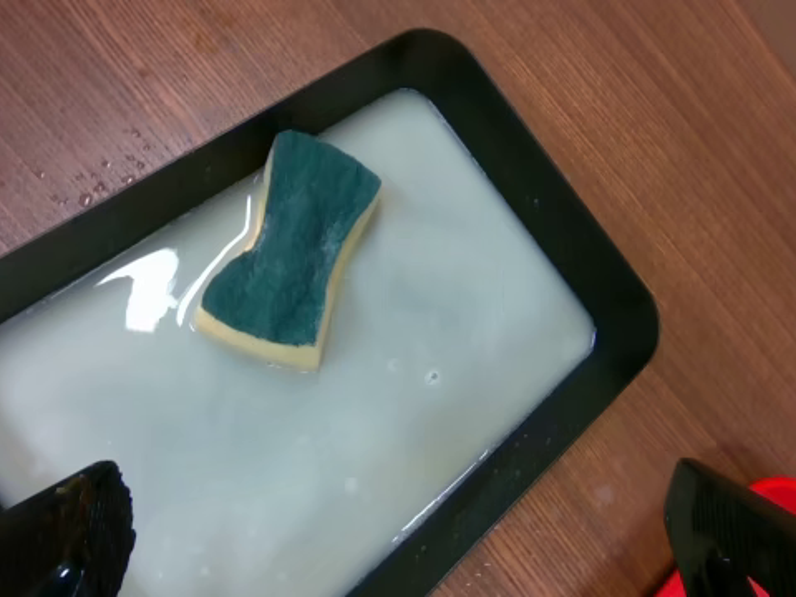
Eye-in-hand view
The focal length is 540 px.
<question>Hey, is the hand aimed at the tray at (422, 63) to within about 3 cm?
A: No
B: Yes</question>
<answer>A: No</answer>
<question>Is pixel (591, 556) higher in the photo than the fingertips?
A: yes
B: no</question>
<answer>B: no</answer>
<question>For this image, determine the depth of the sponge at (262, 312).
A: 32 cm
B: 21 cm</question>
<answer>B: 21 cm</answer>
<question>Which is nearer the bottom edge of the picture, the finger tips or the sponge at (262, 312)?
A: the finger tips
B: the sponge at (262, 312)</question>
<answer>A: the finger tips</answer>
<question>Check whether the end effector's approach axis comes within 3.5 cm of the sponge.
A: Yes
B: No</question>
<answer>B: No</answer>
